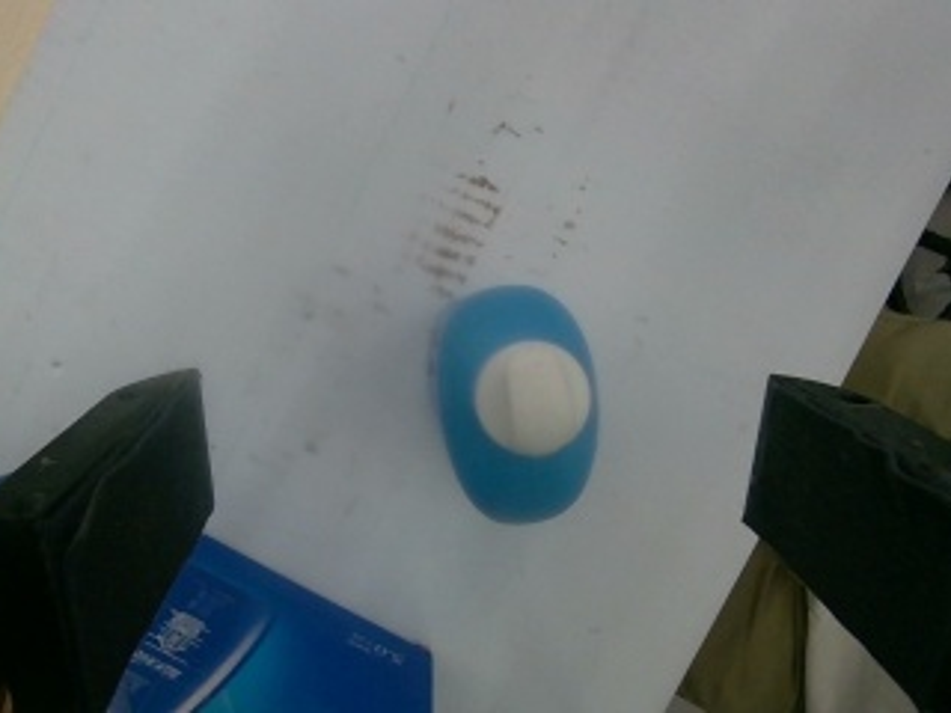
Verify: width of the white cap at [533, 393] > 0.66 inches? Yep.
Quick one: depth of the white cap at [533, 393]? About 0.176 meters.
